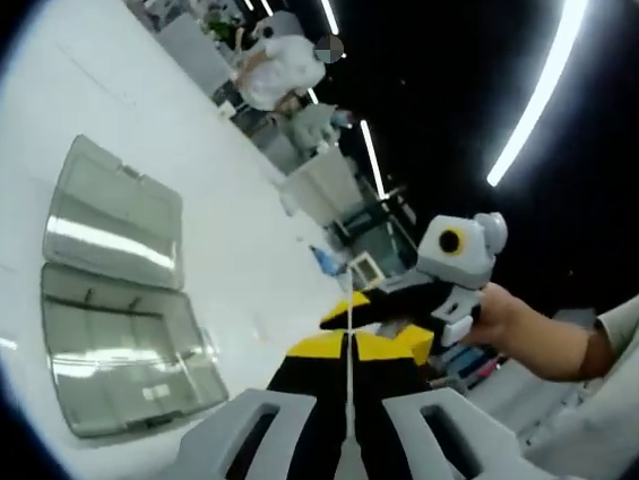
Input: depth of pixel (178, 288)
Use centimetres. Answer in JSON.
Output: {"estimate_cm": 22.2}
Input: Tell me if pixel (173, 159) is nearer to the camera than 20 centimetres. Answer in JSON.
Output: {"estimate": false}
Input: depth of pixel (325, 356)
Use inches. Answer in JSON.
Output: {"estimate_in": 3.4}
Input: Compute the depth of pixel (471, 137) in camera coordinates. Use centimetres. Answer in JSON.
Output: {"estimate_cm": 258.1}
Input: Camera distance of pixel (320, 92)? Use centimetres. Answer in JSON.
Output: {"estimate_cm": 437.6}
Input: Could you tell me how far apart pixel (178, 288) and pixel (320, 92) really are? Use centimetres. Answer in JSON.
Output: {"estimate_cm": 520.6}
